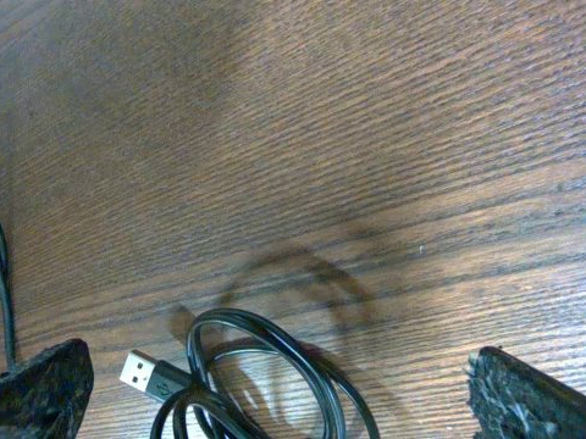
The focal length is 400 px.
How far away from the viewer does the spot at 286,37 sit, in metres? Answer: 0.14 m
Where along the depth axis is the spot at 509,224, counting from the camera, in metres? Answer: 0.12 m
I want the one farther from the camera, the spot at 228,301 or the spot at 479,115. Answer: The spot at 228,301
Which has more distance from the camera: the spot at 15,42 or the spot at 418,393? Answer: The spot at 15,42
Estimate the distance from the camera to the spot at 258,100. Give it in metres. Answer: 0.14 m
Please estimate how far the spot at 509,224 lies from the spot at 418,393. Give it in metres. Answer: 0.06 m
